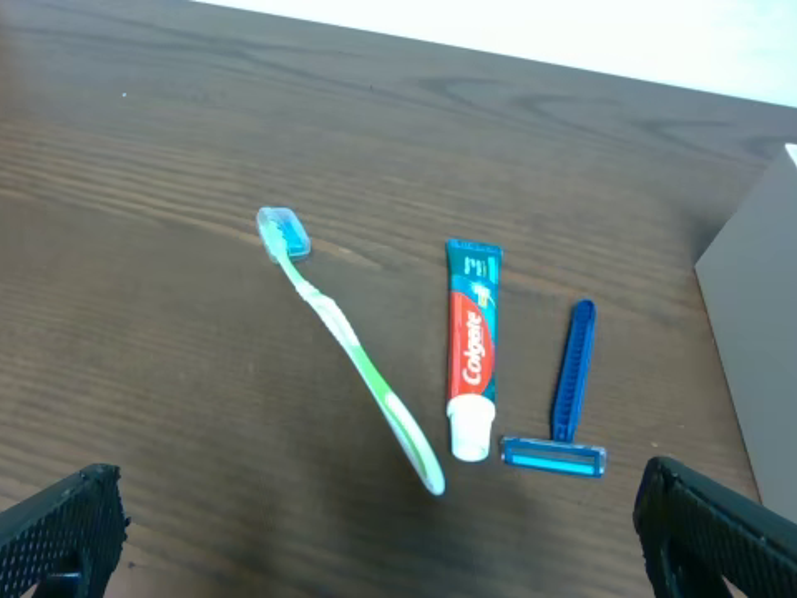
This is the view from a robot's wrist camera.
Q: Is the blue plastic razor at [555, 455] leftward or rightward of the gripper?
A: Right
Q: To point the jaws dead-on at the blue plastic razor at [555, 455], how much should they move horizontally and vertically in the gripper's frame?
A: Right 84 mm; down 97 mm
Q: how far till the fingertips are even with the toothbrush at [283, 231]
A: 232 mm
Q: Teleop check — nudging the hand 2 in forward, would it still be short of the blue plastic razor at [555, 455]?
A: Yes
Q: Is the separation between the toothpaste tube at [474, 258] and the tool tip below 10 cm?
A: No
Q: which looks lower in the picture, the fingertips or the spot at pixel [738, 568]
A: The spot at pixel [738, 568]
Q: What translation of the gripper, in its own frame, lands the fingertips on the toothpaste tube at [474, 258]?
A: Right 62 mm; down 45 mm; forward 225 mm
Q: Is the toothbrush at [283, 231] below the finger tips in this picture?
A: No
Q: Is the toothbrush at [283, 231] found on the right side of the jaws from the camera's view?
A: No
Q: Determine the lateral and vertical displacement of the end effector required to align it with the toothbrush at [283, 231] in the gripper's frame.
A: Left 50 mm; down 32 mm
